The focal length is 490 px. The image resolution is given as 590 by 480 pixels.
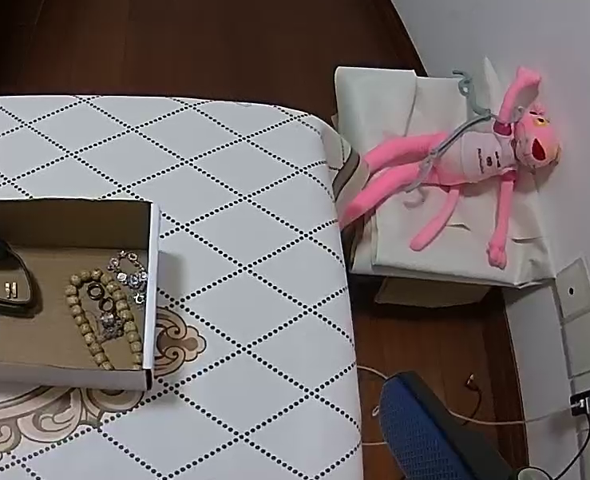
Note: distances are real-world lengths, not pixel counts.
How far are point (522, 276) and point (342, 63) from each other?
0.729 m

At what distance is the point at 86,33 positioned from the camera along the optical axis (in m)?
1.076

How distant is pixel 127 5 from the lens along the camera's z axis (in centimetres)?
115.6

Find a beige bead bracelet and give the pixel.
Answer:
(97,320)

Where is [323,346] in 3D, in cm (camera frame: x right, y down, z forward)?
(2.4, 8.2, 38.1)

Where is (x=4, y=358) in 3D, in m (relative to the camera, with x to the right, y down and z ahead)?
(-0.210, 0.090, 0.309)

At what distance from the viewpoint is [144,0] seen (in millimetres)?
1184

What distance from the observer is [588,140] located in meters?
0.668

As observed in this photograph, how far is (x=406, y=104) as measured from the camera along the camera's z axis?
878 millimetres

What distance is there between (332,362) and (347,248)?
0.442 meters

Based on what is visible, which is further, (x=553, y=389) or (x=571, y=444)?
(x=553, y=389)

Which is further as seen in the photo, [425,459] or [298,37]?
[298,37]

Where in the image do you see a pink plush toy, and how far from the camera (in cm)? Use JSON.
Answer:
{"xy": [473, 168], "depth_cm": 78.8}

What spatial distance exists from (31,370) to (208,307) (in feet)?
0.476

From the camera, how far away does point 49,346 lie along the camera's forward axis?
32.4 centimetres

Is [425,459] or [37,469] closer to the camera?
[425,459]

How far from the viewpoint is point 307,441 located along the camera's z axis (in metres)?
0.344

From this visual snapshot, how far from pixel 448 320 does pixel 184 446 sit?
71.5 cm

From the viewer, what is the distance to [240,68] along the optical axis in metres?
1.132
